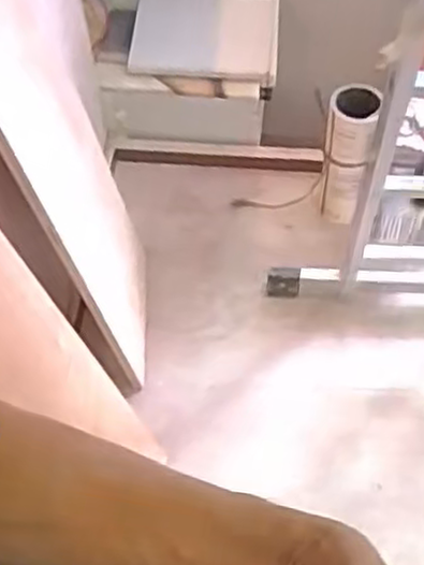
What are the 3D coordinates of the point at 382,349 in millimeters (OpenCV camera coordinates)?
(362, 143, 1639)

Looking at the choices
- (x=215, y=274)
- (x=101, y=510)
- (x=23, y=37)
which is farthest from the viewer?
(x=215, y=274)

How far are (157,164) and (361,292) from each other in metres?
0.692

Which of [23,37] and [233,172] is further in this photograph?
[233,172]

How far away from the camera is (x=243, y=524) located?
32.4 centimetres

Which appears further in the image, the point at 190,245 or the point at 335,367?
the point at 190,245

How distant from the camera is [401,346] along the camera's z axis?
1.643 metres

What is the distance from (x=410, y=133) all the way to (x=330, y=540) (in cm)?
149.8

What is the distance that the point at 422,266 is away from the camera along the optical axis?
5.371ft

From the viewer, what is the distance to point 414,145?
1.683 meters

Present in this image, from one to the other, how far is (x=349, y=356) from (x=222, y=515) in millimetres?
1337

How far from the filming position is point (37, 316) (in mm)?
1054

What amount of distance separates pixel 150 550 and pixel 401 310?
1.441 meters

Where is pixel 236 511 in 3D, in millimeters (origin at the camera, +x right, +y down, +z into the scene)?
(11, 98, 331)

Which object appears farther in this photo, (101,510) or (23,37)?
(23,37)

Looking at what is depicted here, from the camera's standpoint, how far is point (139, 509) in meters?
0.345

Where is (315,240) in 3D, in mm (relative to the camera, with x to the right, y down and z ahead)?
(258, -102, 1956)

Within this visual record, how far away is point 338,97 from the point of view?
5.800 ft

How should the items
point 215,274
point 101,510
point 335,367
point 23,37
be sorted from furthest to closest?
1. point 215,274
2. point 335,367
3. point 23,37
4. point 101,510

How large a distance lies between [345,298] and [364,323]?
76mm

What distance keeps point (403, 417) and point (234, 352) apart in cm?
37.7

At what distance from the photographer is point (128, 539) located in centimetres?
34.6

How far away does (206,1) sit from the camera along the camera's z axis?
2.217 metres
